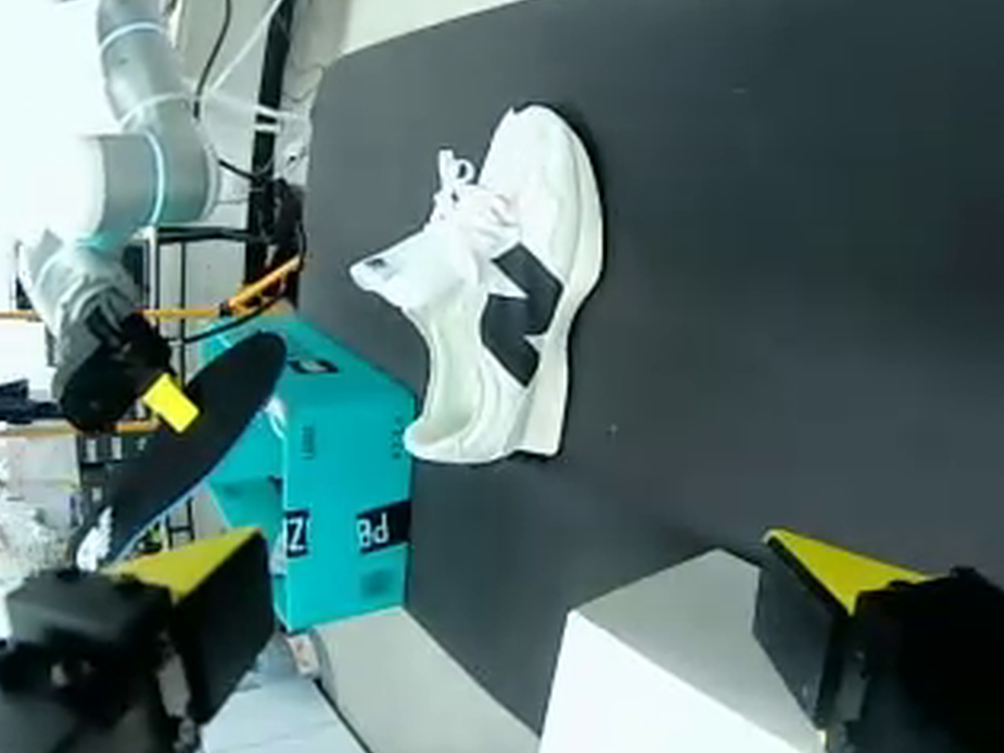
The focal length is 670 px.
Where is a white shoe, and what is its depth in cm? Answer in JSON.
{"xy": [495, 282], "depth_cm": 49.4}
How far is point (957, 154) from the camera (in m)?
0.298
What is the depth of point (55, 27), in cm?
250.7
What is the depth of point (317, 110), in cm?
96.9
